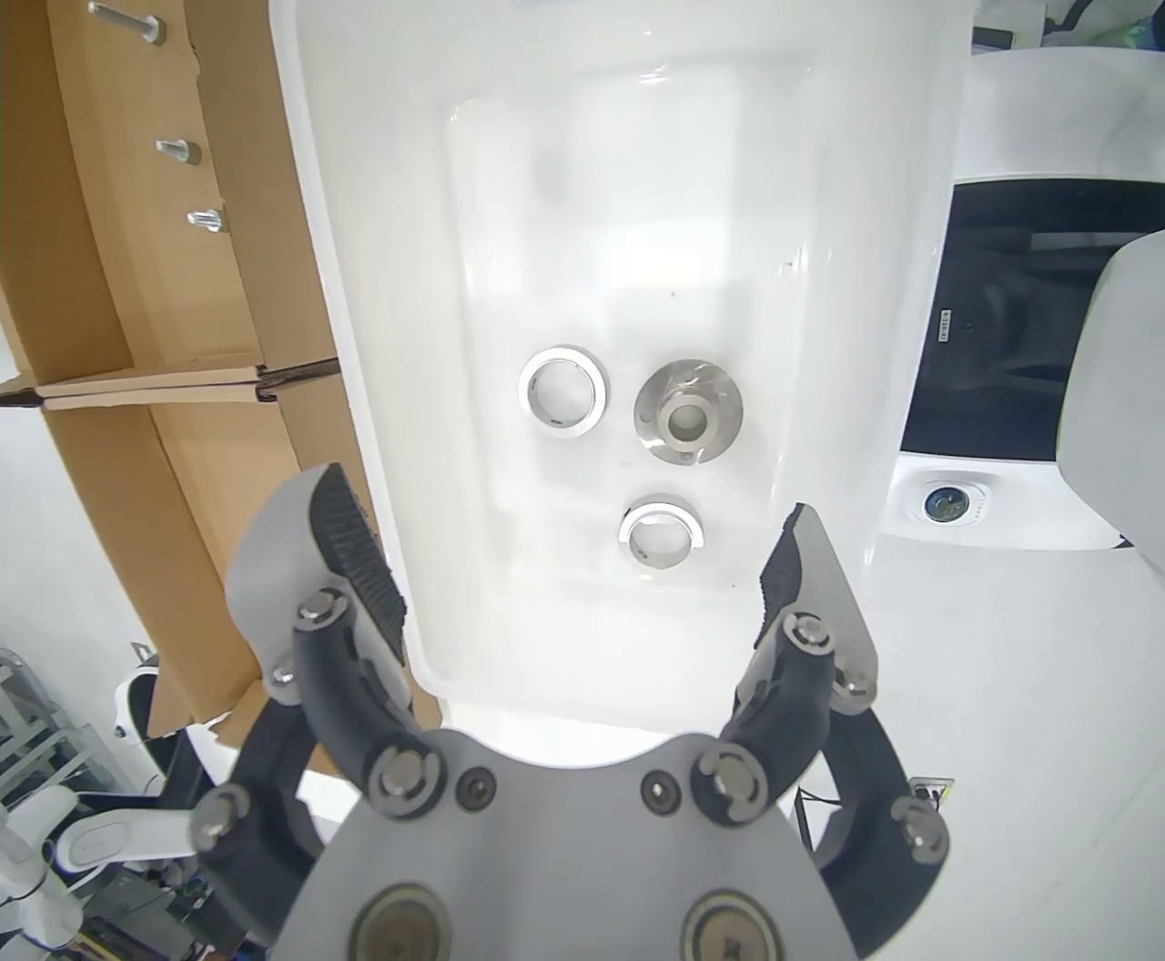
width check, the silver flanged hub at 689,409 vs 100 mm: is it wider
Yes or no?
No
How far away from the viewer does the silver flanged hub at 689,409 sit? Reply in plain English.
From the viewpoint of this photo, the silver flanged hub at 689,409 is 21.6 cm away.
